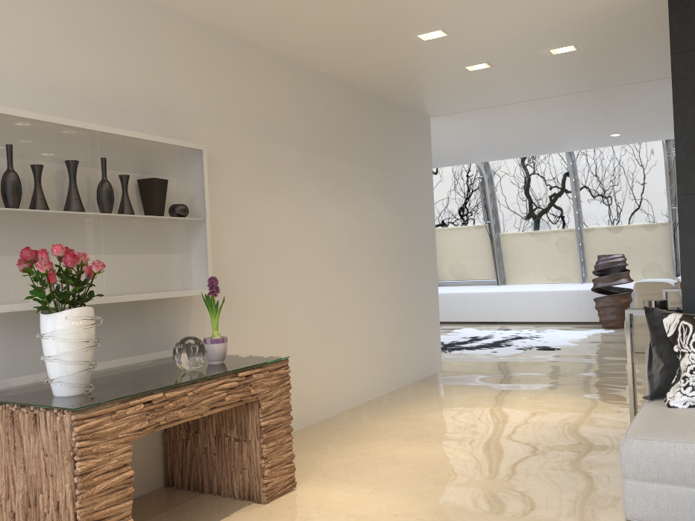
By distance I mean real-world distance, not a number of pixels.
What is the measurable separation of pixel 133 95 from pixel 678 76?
130 inches

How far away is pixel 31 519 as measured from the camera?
2.68m

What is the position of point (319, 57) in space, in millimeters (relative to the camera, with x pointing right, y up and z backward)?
(-220, 1601, -5236)

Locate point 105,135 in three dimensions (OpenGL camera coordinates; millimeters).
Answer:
(-1259, 652, -3465)

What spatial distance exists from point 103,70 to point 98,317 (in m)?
1.56

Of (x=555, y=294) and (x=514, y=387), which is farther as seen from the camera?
(x=555, y=294)

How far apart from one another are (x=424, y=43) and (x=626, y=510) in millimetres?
3503

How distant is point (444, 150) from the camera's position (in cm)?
990

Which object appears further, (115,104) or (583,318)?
(583,318)

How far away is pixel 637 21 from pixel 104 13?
11.8ft

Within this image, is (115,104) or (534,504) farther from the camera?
(115,104)

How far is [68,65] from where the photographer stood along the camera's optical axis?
11.4ft

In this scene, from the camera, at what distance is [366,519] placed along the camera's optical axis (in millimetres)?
3242

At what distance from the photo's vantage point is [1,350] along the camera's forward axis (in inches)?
122

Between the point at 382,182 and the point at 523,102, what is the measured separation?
1.88 m

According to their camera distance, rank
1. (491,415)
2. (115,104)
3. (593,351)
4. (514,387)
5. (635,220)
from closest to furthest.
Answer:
1. (115,104)
2. (491,415)
3. (514,387)
4. (593,351)
5. (635,220)

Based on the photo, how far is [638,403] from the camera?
170 inches

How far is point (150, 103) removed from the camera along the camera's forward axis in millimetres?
3959

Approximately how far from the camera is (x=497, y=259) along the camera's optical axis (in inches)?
497

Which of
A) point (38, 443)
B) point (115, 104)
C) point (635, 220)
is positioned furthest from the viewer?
point (635, 220)

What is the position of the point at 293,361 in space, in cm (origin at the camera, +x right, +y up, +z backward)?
(-41, -78, -508)

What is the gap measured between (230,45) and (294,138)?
91cm

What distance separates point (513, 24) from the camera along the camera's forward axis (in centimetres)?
467
